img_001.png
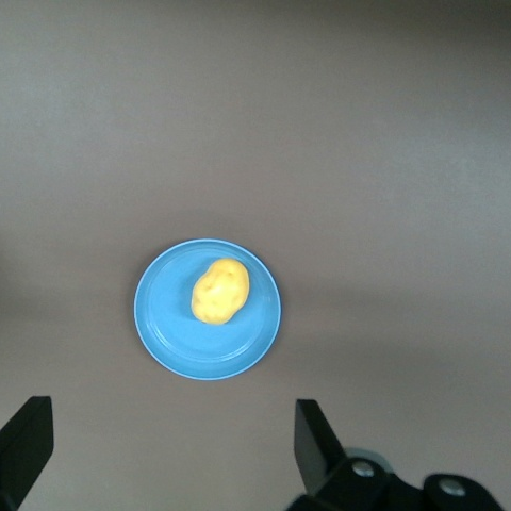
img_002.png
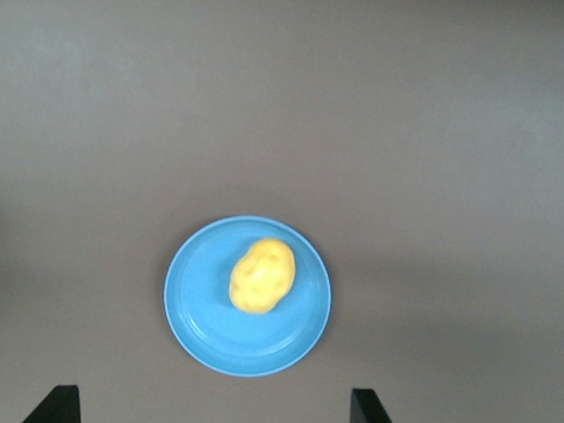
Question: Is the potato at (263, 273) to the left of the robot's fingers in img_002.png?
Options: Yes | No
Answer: No

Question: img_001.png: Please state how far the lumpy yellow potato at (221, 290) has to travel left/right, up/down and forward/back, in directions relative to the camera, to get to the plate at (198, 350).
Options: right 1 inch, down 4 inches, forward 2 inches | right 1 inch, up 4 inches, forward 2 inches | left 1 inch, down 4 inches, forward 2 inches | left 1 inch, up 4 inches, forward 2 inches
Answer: left 1 inch, down 4 inches, forward 2 inches

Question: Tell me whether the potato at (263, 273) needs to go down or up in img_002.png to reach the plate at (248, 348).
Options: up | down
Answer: down

